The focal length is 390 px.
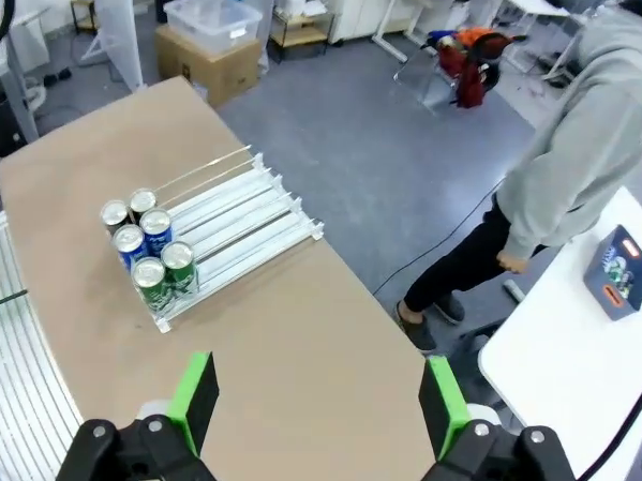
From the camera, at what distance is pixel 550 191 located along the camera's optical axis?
2.441 feet

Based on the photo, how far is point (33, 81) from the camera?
2.01 metres

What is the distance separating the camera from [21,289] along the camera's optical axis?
729mm

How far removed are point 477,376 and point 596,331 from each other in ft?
2.39

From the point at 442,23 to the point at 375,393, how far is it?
129.01 inches

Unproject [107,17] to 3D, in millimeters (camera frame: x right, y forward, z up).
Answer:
(-1297, 1834, 1396)

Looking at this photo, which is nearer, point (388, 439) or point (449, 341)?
point (388, 439)

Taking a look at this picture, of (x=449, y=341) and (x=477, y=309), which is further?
(x=477, y=309)

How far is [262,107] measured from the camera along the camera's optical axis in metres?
2.27

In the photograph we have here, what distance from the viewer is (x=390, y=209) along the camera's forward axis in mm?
2048

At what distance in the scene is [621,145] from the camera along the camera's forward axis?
585 mm

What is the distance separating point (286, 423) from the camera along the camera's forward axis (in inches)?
23.93

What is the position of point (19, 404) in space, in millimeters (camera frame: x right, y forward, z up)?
(-667, 607, -356)

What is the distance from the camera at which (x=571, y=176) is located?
2.219 ft

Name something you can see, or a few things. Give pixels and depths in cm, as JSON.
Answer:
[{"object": "cans", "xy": [150, 276], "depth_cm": 55.2}, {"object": "dispenser", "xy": [238, 218], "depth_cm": 79.3}]

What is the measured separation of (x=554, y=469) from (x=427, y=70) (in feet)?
10.74

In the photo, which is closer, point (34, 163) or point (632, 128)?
point (632, 128)

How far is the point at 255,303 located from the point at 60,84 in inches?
100.07
